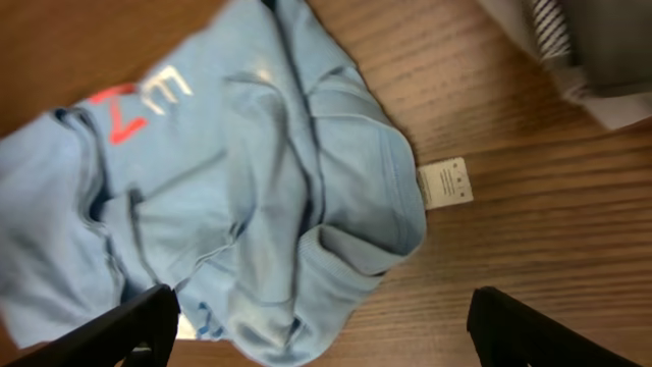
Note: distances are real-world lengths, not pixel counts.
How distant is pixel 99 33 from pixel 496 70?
29.3 cm

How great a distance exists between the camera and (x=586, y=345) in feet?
0.198

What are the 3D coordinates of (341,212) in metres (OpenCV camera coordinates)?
(0.012, 0.020, 0.217)

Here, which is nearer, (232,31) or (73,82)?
(232,31)

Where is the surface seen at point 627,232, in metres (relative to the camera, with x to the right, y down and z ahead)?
(0.157, 0.026, 0.169)

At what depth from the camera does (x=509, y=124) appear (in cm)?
17.8

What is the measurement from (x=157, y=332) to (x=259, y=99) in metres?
0.140

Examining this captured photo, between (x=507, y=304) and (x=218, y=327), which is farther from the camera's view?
(x=218, y=327)

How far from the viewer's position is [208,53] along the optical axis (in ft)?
0.679

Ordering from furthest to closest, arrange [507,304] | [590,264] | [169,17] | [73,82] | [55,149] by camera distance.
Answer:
[55,149] → [73,82] → [169,17] → [590,264] → [507,304]

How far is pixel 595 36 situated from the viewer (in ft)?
0.255

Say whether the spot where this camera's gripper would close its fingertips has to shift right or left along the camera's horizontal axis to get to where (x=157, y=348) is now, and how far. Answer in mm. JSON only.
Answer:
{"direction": "left", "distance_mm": 42}

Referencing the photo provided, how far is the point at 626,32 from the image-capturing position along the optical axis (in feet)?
0.245

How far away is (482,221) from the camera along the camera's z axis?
19.2cm

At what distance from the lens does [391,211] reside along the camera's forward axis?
0.205 meters

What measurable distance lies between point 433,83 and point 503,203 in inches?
3.11

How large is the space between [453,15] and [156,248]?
258 mm

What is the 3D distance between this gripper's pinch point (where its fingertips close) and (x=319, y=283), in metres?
0.104

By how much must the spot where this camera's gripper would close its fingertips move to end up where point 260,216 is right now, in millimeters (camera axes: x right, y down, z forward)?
(-36, -15, 99)

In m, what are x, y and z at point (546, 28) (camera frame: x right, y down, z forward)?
(0.061, -0.042, 0.089)

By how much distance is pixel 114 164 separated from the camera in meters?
0.281

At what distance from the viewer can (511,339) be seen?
0.075m

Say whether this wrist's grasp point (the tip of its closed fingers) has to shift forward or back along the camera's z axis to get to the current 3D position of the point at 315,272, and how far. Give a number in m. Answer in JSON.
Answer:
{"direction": "forward", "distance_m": 0.098}

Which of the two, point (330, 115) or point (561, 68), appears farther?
point (330, 115)

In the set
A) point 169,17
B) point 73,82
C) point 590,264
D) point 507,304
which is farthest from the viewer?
point 73,82

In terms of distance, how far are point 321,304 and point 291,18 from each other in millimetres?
177

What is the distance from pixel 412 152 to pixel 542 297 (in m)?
0.112
